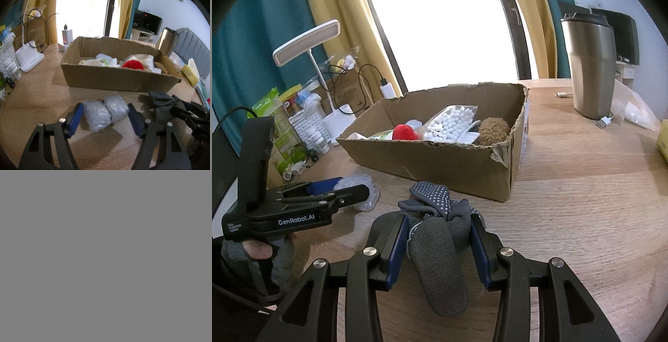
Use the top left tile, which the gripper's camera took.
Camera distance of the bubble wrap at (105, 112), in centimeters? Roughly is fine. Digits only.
10

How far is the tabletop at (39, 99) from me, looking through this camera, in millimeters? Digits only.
129

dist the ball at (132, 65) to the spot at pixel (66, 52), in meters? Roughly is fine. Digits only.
0.13

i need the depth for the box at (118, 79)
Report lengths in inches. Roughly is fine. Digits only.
5

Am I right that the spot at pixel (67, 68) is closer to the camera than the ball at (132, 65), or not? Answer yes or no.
Yes.

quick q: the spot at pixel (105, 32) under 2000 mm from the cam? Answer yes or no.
Yes.

